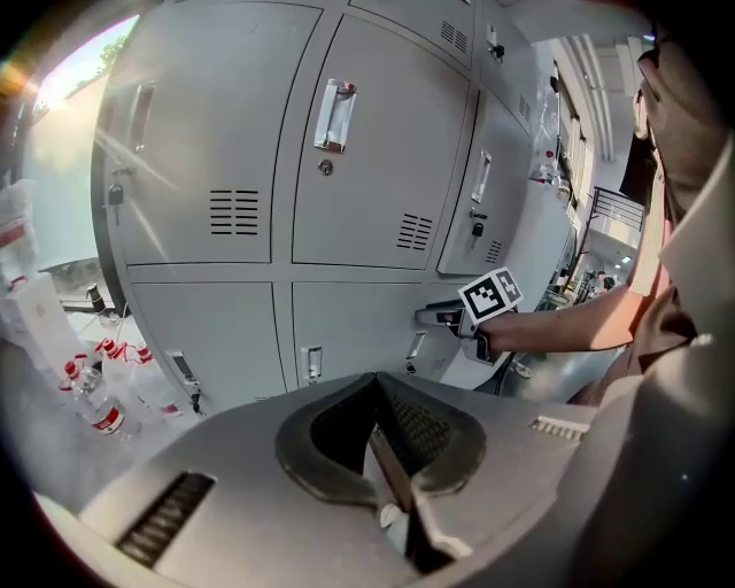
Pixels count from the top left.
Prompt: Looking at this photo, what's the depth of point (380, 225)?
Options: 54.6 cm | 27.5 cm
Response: 27.5 cm

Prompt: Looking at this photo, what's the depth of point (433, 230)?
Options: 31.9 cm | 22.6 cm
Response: 31.9 cm

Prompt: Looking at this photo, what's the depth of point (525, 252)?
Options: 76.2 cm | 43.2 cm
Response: 43.2 cm

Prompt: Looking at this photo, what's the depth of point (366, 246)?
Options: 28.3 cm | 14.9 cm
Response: 28.3 cm

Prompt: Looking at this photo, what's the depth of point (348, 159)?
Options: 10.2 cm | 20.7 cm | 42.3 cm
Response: 20.7 cm

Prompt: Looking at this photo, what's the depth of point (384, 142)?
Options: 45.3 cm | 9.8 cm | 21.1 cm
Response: 21.1 cm

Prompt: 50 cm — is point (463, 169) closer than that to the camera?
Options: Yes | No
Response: Yes

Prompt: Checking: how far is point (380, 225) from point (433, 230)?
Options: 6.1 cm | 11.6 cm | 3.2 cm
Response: 11.6 cm

